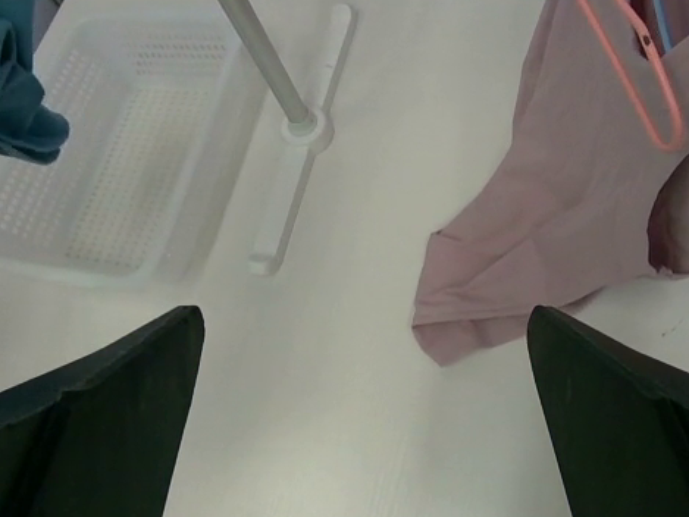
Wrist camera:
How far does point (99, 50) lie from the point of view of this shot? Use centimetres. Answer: 76.1 centimetres
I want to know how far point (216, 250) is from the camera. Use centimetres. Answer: 67.4 centimetres
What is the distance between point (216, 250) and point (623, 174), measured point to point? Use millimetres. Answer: 458 millimetres
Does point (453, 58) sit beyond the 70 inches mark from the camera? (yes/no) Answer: no
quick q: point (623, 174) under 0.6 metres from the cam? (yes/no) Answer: yes
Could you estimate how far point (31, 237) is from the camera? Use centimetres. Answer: 71.6 centimetres
